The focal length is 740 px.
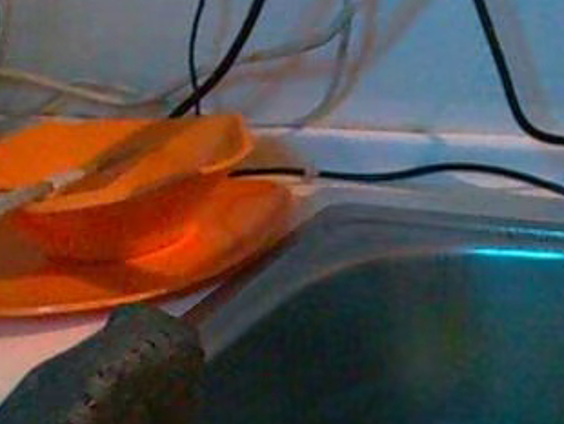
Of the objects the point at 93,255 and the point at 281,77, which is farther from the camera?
the point at 281,77

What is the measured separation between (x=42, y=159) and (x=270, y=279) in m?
0.20

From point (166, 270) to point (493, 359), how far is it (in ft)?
0.66

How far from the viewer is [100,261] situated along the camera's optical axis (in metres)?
0.44

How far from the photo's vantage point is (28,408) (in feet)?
0.23

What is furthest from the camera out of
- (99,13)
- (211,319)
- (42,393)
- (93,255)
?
(99,13)

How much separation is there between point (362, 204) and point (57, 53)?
315mm

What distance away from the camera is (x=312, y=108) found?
1.842 ft

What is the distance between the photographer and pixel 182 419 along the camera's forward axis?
93mm

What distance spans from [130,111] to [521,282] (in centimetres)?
36.1

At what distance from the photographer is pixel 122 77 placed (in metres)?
0.63

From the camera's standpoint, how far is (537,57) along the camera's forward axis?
45.6 cm

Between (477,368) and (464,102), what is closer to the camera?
(477,368)

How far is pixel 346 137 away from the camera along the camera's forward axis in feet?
1.80

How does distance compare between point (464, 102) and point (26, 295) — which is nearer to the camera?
point (26, 295)

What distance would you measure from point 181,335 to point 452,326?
36.2cm

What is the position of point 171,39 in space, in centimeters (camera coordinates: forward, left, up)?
(58.5, 8.1, 13.0)

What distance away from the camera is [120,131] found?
21.22 inches

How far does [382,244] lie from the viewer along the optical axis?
0.44 meters

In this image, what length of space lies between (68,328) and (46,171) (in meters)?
0.16

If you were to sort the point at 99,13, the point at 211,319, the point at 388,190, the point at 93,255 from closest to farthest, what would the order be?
the point at 211,319, the point at 93,255, the point at 388,190, the point at 99,13

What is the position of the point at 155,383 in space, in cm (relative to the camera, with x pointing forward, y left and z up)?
(8.5, 1.4, -2.0)

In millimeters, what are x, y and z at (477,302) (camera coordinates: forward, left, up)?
(426, -118, -54)
